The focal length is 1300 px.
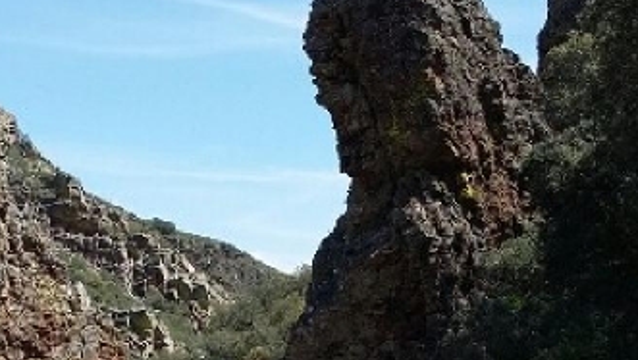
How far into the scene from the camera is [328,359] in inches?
1051

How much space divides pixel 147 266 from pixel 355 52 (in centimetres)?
5136

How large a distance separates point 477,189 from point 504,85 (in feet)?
10.1

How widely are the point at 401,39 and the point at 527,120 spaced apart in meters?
4.28

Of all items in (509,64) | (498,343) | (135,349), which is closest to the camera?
(498,343)

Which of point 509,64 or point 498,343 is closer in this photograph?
point 498,343

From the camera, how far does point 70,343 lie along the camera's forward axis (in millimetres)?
15454

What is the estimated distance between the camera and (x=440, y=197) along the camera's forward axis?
26.7 metres

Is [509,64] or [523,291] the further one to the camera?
[509,64]

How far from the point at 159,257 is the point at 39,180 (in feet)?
33.7

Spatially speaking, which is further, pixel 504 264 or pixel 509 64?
pixel 509 64

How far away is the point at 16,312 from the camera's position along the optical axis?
14.9 meters

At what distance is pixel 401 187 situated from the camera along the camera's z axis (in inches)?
1060

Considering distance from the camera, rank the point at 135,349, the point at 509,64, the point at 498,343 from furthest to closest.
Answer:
the point at 135,349, the point at 509,64, the point at 498,343

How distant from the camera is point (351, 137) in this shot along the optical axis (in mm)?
28000

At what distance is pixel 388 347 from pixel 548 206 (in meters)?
4.25

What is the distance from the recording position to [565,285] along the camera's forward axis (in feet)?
77.6

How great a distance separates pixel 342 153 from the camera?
28133 mm

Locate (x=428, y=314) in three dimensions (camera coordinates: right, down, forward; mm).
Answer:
(2180, 2686, 25822)

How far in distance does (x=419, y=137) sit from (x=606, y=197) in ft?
14.3

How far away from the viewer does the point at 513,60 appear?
30757 mm

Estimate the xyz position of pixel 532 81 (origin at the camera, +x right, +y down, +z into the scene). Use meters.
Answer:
(5.06, -2.32, 31.19)

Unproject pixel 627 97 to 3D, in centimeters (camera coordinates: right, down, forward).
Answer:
(526, -140, 2249)
